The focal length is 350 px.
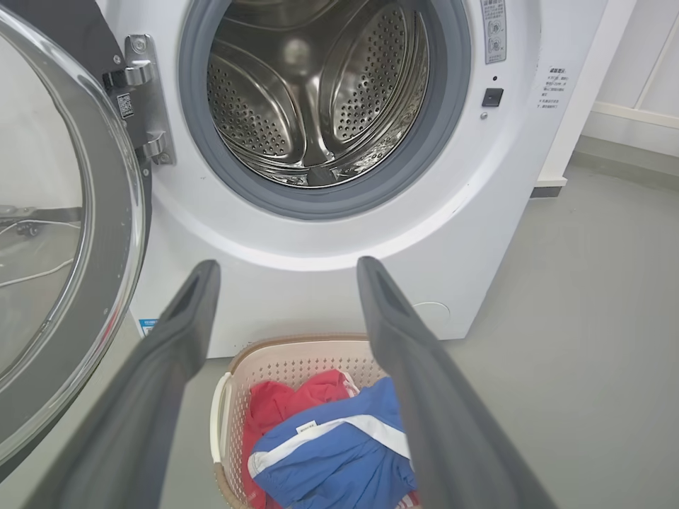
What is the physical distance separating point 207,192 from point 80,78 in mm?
261

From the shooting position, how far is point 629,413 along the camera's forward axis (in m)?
0.65

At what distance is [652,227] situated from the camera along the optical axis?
1.17 m

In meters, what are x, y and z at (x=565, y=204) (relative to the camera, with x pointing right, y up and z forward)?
(0.784, 0.175, 1.269)

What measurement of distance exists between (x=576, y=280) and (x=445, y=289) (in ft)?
1.74

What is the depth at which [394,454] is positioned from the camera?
1.498ft

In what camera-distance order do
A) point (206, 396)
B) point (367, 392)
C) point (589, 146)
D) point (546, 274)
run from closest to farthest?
point (367, 392) → point (206, 396) → point (546, 274) → point (589, 146)

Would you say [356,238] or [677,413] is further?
[677,413]

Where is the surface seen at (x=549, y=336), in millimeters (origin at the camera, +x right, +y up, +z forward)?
(446, -174, 780)

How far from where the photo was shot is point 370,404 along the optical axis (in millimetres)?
475

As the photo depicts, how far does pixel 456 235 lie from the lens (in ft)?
1.77

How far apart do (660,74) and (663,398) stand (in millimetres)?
1461

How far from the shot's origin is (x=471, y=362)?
27.82 inches

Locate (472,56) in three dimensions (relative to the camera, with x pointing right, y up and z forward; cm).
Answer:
(15.4, 23.0, 40.7)

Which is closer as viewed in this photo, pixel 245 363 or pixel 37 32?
pixel 37 32

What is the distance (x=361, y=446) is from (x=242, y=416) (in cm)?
17.4

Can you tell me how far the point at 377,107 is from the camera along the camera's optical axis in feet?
2.58

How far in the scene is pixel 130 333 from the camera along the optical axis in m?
0.66

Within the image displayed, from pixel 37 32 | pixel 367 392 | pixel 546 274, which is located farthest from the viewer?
pixel 546 274

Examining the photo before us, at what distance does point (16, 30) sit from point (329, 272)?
0.43m

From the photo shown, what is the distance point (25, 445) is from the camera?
21.3cm

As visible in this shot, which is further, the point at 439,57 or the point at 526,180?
the point at 526,180

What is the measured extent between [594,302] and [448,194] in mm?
605
